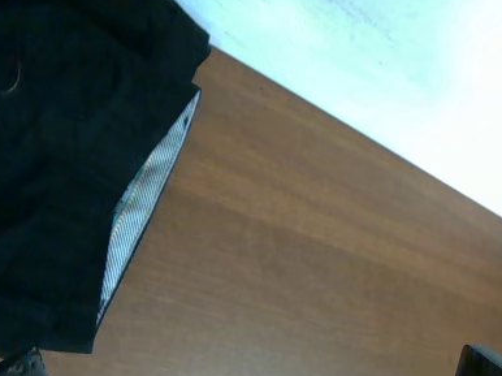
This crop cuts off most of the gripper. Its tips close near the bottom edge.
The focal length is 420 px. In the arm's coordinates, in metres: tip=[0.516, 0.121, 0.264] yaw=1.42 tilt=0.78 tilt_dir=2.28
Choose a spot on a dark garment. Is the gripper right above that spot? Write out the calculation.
Dark garment: pixel (17, 90)
Going straight down, the gripper lands at: (67, 299)
Offset right in the image ≈ -0.039 m
Offset up in the image ≈ 0.145 m
Image right, in the arm's axes = (cos(yaw), sin(yaw)) = (cos(1.42), sin(1.42)) = (0.150, 0.989)
Image up, in the arm's axes = (-sin(yaw), cos(yaw)) = (-0.989, 0.150)
Move = offset right × image right + offset up × image up = -0.039 × (0.150, 0.989) + 0.145 × (-0.989, 0.150) = (-0.149, -0.017) m
New position = tip + move = (0.516, 0.121) + (-0.149, -0.017) = (0.367, 0.104) m
Length of the move = √((-0.149)² + (-0.017)²) = 0.150 m
Lined up (within 0.02 m)? 0.150 ≥ 0.02, so no
